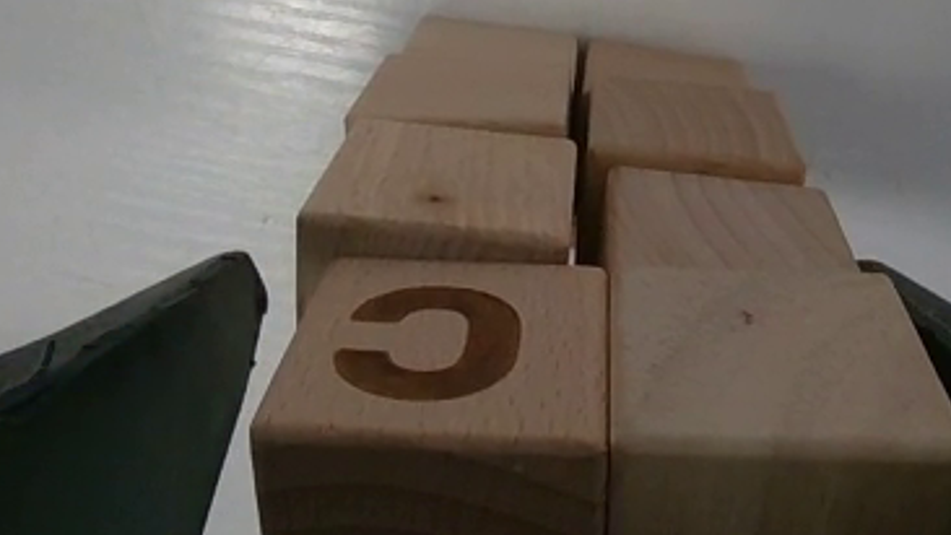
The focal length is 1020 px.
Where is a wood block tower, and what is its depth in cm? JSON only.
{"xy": [622, 437], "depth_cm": 8.4}
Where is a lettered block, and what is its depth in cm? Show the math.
Location: (409, 190)
Edge pixels: (296, 222), (572, 172)
Size in the image = sqrt((572 - 296)^2 + (222 - 172)^2) = 280 px
True size: about 3.3 cm
Depth = focal length * true size / size in the image = 1020 * 3.3 / 280 = 12.0 cm
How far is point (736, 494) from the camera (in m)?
0.084
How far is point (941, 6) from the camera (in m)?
0.188
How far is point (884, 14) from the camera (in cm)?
18.9
